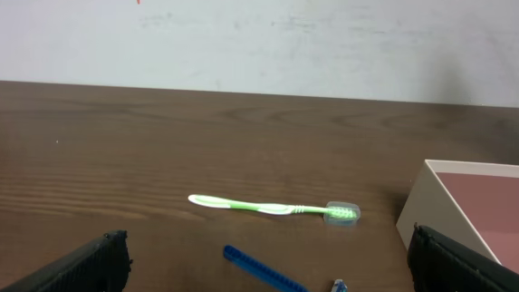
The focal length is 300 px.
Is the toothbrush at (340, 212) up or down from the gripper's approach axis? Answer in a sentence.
Shift down.
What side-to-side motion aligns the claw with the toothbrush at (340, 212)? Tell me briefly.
Just about 83 mm to the right.
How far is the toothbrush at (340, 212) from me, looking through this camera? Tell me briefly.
Maybe 315 mm.
